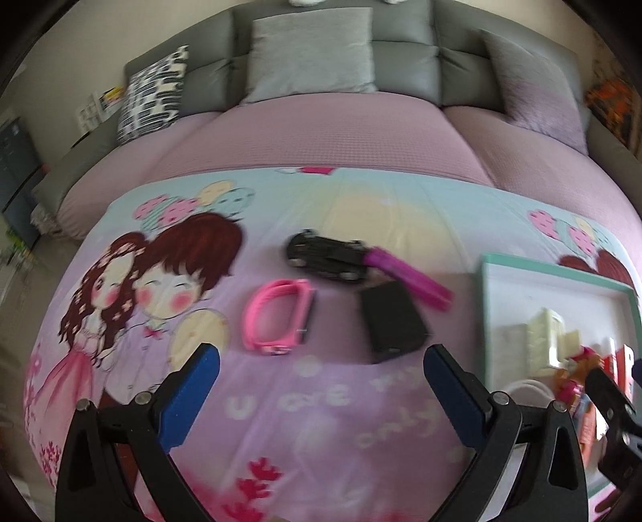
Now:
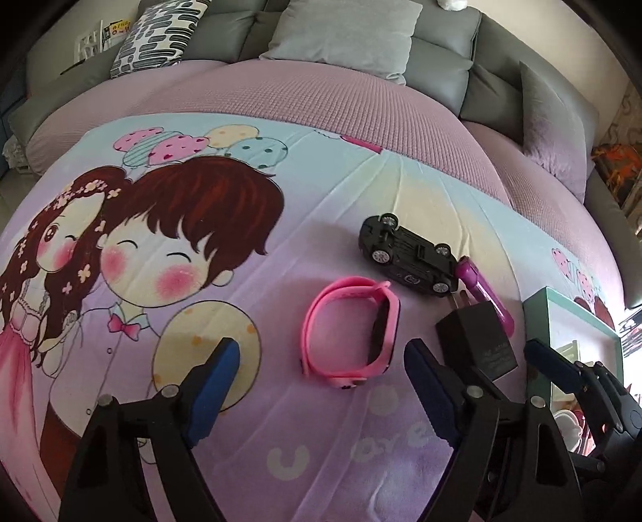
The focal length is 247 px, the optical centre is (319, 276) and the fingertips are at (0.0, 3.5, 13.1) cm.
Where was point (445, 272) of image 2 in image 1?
[354, 263]
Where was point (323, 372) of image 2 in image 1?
[256, 343]
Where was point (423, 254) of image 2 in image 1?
[332, 253]
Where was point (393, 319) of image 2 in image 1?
[301, 305]
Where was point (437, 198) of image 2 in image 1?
[374, 199]
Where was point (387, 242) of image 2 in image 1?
[300, 251]
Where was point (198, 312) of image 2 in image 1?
[194, 317]
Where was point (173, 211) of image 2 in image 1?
[178, 258]
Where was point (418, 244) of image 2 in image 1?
[327, 246]
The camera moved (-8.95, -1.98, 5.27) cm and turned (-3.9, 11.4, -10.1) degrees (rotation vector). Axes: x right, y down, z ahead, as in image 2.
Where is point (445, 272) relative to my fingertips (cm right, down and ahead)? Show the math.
Same point in image 1: (354, 263)
Lens distortion: too large to triangulate
Depth by eye ≈ 14.1 cm
Right of the camera ≈ 7.9 cm
Down from the camera ≈ -0.2 cm
Offset = (right, down, depth) - fingertips = (7.9, -0.2, 14.1) - (0.0, 3.5, 13.1) = (7.9, -3.7, 1.0) cm
Would the fingertips close on that exact spot? no
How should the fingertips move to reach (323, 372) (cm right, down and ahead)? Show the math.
Same point in image 1: (256, 343)
Lens distortion: small
Corrected for the turn = (256, 343) rotated by (3.9, -11.4, 10.1) degrees = (191, 313)
Shift in x = 191 - 323 = -132 px
Pixels from centre = 191 - 319 = -128 px
Depth = (focal length × move right - pixels from centre × move ahead) / shift = (247 × (-8.95) - (-128) × 5.27) / (-132) = (-2210.65 - (-674.56)) / (-132) = -1536.09 / (-132) = 11.6 cm
Right of the camera ≈ 0.2 cm
Down from the camera ≈ 4.8 cm
Offset = (right, down, depth) - fingertips = (0.2, 4.8, 11.6) - (0.0, 3.5, 13.1) = (0.2, 1.3, -1.5) cm
Would the fingertips close on that exact spot? yes
